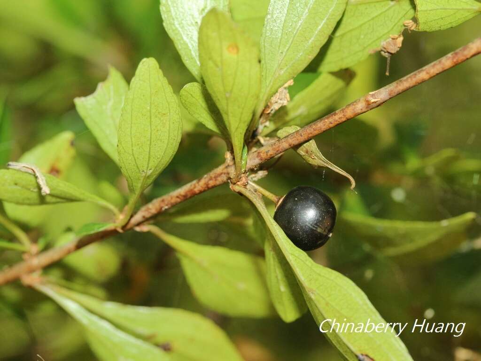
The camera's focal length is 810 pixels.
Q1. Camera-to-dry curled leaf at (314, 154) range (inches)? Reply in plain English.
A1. From the lens, the dry curled leaf at (314, 154) is about 3.2 inches away.

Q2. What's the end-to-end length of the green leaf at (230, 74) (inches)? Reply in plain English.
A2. End to end, the green leaf at (230, 74) spans about 0.6 inches.

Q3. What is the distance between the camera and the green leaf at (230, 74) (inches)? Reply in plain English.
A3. The green leaf at (230, 74) lies at roughly 2.9 inches from the camera.

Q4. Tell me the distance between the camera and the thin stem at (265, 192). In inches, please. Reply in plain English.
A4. The image puts the thin stem at (265, 192) at a depth of 3.4 inches.

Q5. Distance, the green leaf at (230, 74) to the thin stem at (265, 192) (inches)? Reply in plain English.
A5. The estimated distance from the thin stem at (265, 192) to the green leaf at (230, 74) is 0.7 inches.

